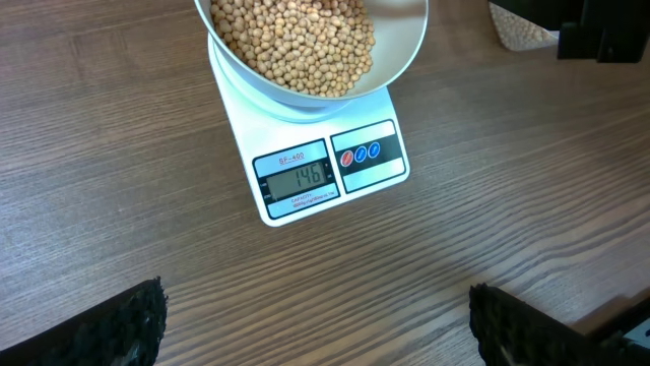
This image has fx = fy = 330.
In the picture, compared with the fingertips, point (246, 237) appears higher.
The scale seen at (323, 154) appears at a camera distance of 29.8 centimetres.
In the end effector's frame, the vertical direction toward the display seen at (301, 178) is down.
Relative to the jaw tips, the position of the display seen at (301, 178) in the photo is higher.
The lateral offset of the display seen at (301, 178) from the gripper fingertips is 2.2 centimetres to the left.
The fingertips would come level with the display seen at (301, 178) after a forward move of 19.3 centimetres.
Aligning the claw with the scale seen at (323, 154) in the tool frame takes 0.3 centimetres to the left and 3.5 centimetres down.
